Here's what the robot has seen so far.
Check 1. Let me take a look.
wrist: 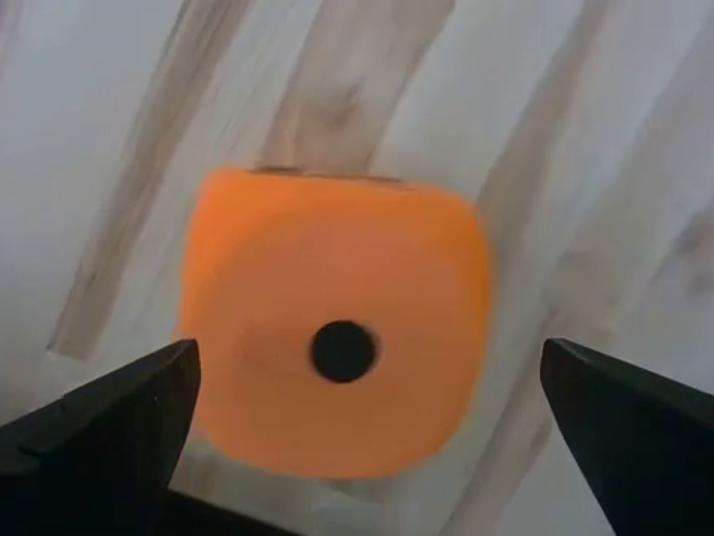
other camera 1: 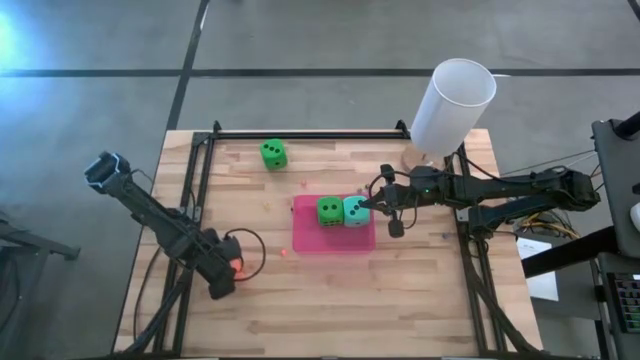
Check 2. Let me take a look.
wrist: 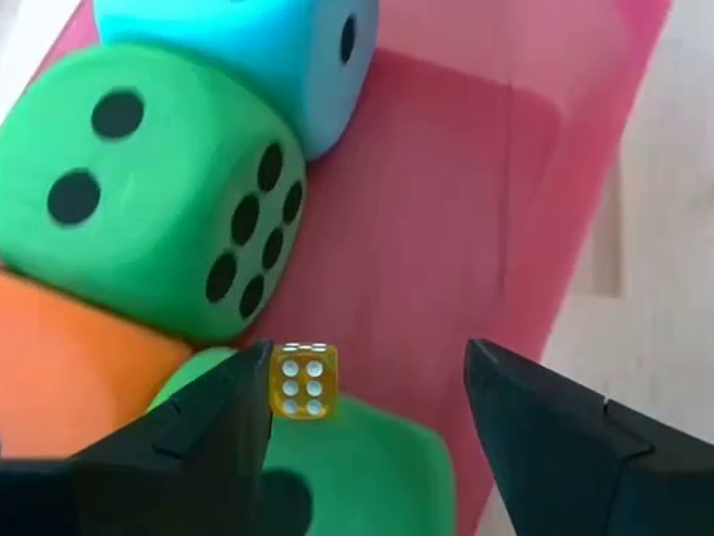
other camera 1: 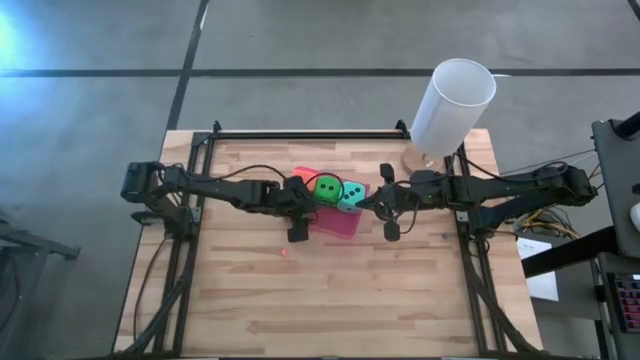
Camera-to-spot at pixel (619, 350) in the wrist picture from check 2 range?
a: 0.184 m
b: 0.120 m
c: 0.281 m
a
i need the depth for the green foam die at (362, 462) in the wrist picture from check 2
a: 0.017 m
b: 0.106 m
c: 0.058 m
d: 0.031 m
b
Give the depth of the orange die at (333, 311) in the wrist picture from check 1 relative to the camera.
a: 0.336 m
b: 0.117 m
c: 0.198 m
b
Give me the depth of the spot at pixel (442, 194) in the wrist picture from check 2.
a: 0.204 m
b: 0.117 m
a
